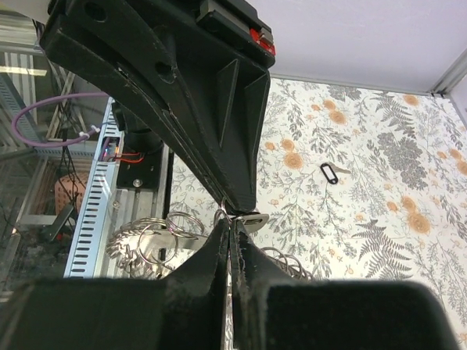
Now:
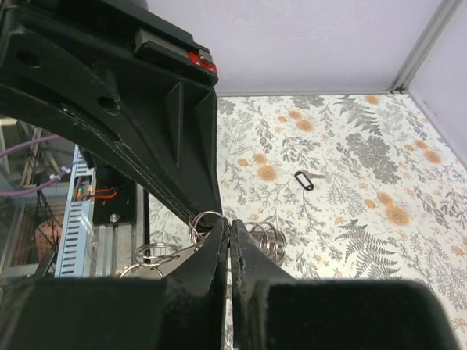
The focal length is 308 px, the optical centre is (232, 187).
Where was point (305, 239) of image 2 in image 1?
[322, 232]
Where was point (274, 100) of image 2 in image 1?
[310, 86]
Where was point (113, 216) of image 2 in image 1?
[137, 181]
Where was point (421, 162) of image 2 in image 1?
[452, 172]
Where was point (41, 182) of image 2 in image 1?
[67, 137]
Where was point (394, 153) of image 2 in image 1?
[425, 159]
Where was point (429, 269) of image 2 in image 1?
[443, 281]
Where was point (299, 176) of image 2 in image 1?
[324, 168]
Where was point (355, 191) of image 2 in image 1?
[379, 192]
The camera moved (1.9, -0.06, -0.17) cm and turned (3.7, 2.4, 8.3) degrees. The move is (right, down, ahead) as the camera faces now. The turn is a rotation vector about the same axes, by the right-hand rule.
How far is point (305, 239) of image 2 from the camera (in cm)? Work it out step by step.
In image 1: (322, 232)
Lens distortion: small
Corrected for the turn = (322, 232) rotated by (-3.7, -2.4, -8.3) degrees = (316, 239)
Parallax in x = 316 − 305 = 11 px
Pixels from centre = 316 − 232 = 84 px
Depth = (focal length × move right − pixels from centre × move ahead) ÷ parallax = (308 × 1.9 − 84 × (-0.17)) ÷ 11 = (585.2 − (-14.28)) ÷ 11 = 599.48 ÷ 11 = 54.5 cm
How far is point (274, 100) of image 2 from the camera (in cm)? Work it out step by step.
In image 1: (310, 86)
Lens distortion: small
Corrected for the turn = (310, 86) rotated by (-3.7, -2.4, -8.3) degrees = (282, 99)
Parallax in x = 282 − 274 = 8 px, too small to triangulate
Depth ≈ 76.0 cm
